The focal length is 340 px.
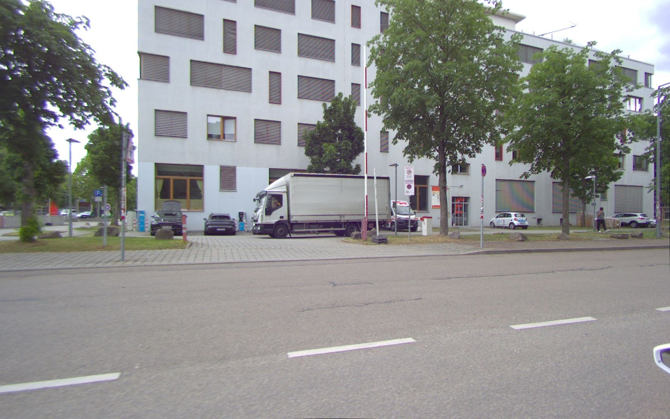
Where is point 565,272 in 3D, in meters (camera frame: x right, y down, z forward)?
(5.38, 1.36, 8.12)

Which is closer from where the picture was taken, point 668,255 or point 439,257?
point 439,257

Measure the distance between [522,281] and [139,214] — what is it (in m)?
25.5

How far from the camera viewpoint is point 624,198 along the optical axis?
147 ft

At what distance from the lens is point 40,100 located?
9926mm

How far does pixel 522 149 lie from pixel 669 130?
15.4 metres

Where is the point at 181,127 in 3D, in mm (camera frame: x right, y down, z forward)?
(-11839, -6179, 26154)

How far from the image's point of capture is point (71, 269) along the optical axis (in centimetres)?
747

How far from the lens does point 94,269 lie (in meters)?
7.52

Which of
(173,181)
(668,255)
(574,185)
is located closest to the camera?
(668,255)

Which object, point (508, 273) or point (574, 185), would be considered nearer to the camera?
point (508, 273)

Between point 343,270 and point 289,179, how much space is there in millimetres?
11580

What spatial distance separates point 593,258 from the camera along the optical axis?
1042cm

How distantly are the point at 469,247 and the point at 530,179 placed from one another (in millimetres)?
32110

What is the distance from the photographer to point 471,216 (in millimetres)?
35772

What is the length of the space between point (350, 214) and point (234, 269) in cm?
1250

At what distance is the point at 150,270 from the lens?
7396mm

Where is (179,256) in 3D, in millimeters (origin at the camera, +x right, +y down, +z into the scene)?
(-4241, 1154, 9206)

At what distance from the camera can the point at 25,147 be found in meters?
10.6

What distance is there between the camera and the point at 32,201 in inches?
437

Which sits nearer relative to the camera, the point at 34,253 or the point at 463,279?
the point at 463,279

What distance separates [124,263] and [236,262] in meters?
2.57

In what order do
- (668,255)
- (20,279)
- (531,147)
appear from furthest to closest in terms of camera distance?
1. (531,147)
2. (668,255)
3. (20,279)
